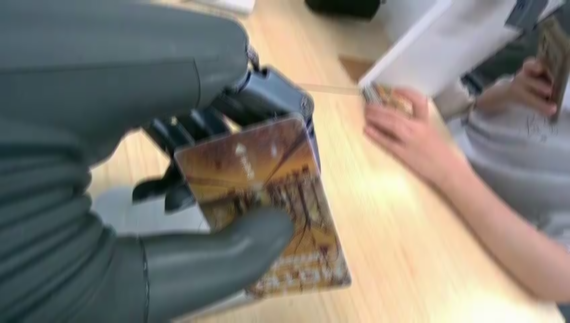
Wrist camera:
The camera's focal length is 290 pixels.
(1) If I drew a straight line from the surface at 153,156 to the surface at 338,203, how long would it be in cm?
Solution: About 18.4 centimeters apart.
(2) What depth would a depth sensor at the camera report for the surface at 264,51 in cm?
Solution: 36.9 centimeters.
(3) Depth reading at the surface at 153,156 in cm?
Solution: 23.5 centimeters from the camera.
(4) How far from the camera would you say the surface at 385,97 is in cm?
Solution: About 41.7 centimeters.
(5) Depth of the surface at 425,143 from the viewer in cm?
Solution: It's roughly 37.6 centimeters from the lens.
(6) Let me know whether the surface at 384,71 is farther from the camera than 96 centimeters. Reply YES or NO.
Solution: NO
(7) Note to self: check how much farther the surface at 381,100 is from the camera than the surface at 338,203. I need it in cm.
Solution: Roughly 10.6 centimeters farther from the camera.
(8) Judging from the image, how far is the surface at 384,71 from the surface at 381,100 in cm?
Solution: They're about 4.0 centimeters apart.
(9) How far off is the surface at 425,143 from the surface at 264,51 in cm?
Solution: About 24.0 centimeters apart.
